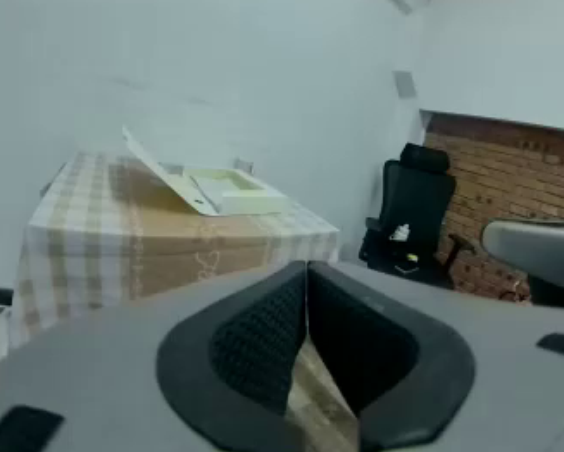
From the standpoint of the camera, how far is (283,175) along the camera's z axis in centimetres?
138.2

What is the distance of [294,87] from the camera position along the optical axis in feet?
3.823

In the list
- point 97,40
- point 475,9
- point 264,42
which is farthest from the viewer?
point 475,9

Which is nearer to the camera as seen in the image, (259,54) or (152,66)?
(152,66)

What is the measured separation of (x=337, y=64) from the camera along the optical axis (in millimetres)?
1231

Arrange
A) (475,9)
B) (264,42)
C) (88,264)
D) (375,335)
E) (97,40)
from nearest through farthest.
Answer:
1. (375,335)
2. (88,264)
3. (97,40)
4. (264,42)
5. (475,9)

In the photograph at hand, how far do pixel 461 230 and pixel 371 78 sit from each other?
121.1 centimetres

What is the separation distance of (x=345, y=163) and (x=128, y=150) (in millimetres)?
1228

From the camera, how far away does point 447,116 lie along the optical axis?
1.560 meters

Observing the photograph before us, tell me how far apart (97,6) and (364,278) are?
1151 mm

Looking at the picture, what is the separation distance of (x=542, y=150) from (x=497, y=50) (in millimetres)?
690

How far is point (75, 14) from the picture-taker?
0.580 m

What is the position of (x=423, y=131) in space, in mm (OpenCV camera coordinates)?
(1074, -655, 1705)

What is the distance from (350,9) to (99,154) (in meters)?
1.495

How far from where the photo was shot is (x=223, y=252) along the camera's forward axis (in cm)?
63.8

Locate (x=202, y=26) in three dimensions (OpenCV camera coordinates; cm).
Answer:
(-34.4, -77.7, 82.0)

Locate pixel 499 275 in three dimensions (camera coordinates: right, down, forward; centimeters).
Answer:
(136.5, 41.2, 143.5)

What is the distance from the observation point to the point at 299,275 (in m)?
0.114

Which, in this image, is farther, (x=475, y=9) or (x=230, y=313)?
(x=475, y=9)

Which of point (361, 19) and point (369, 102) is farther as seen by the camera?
point (369, 102)

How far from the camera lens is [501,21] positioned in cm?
97.0

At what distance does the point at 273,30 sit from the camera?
0.965m

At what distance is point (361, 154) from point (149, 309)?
173.9 cm
